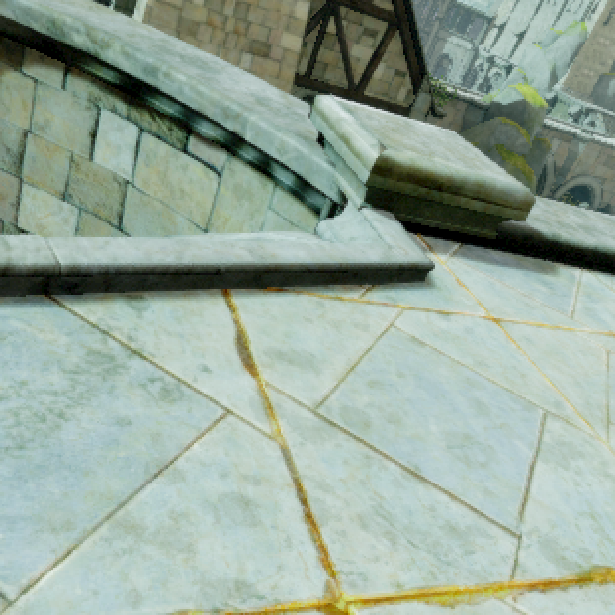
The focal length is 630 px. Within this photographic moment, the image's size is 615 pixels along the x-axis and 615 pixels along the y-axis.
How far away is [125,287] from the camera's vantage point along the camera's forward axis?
196 centimetres

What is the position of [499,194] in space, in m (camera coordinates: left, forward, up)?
(-0.96, 3.23, 0.56)

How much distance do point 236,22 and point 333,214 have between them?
13647mm

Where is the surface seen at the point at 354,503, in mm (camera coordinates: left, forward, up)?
(-115, 1536, -482)

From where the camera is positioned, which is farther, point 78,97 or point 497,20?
point 497,20

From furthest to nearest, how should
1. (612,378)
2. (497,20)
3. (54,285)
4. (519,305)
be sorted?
(497,20) → (519,305) → (612,378) → (54,285)

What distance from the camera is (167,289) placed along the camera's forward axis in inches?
80.8

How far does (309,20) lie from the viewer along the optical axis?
1827cm

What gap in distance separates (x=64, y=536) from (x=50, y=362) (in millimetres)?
527

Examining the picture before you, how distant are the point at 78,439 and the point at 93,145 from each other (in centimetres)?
364

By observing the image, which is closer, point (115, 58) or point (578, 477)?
point (578, 477)

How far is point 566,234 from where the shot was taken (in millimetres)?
3743

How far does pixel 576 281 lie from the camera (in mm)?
3591

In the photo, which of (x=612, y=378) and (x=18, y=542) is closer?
(x=18, y=542)

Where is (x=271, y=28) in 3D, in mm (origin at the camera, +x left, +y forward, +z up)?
(888, 15808, 6812)

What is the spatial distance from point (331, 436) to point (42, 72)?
3.92 m

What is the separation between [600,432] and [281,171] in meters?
2.29

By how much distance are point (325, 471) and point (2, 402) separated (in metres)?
0.79

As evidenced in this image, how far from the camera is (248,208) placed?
404 cm

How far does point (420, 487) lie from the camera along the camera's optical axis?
167cm

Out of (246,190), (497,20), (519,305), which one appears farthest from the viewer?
(497,20)

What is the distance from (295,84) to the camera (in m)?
19.1

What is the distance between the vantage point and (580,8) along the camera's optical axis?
54.6m
